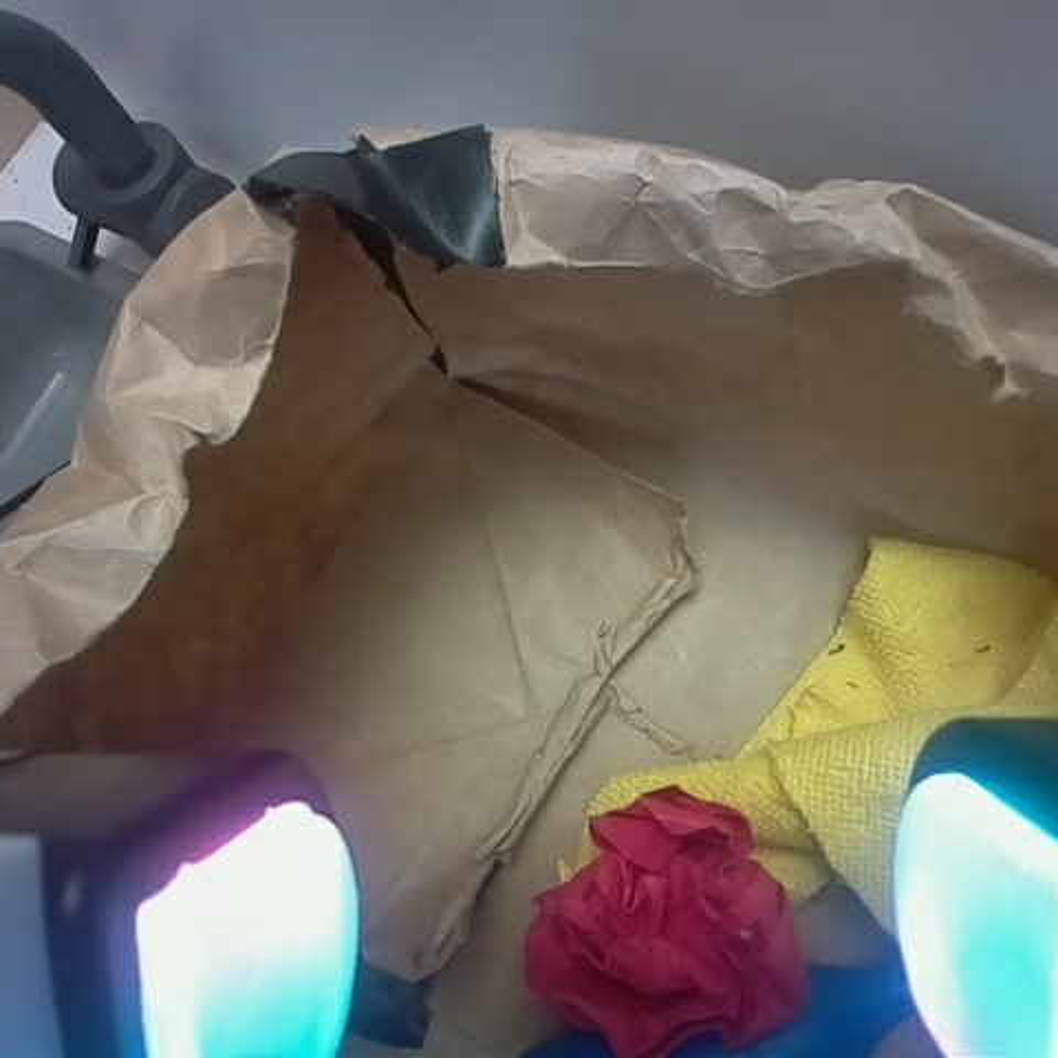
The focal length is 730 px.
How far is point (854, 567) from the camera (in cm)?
20.3
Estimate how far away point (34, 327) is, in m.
0.27
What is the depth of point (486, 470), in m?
0.22
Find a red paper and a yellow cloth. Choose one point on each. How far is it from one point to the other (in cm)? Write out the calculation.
Red paper: at (668, 946), depth ≈ 14.4 cm
Yellow cloth: at (948, 633), depth ≈ 18.5 cm
Difference across the image ≈ 9.6 cm
Depth difference = 18.5 - 14.4 = 4.1 cm
Straight-line distance = sqrt(difference across the image^2 + depth difference^2) = sqrt(9.6^2 + 4.1^2) = 10.4 cm
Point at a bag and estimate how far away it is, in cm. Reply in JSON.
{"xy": [497, 530], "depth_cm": 21.7}
